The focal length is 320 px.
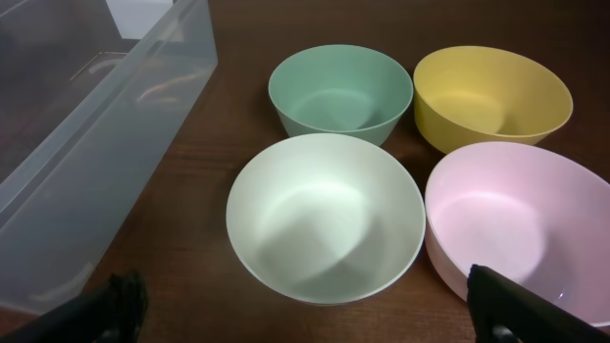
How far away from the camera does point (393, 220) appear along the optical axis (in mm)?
218

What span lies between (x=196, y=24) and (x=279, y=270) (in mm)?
240

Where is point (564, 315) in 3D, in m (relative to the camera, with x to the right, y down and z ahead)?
(0.054, 0.030, 0.066)

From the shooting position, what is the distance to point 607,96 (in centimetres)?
32.4

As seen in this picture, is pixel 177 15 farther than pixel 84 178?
Yes

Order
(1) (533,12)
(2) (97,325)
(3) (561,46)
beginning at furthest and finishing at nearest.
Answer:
(1) (533,12) → (3) (561,46) → (2) (97,325)

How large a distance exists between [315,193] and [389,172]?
0.062 meters

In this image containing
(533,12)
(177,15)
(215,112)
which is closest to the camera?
(177,15)

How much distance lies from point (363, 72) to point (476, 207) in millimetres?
161

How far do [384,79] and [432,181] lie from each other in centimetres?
12.9

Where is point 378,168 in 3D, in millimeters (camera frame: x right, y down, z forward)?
(52, -2, 226)

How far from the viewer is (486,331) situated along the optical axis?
0.086 m

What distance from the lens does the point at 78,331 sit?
67mm

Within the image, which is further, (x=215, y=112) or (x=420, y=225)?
(x=215, y=112)

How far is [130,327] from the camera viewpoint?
0.086 m

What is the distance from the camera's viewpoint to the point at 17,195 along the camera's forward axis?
147mm

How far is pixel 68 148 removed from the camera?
0.173 metres

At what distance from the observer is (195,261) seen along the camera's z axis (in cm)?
22.3

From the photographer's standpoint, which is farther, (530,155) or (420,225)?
(530,155)

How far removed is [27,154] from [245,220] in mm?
238

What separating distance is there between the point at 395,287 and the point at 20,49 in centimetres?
40.1

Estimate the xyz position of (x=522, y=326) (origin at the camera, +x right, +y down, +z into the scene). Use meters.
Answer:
(0.049, 0.035, 0.072)

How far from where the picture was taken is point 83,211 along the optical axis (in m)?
0.198
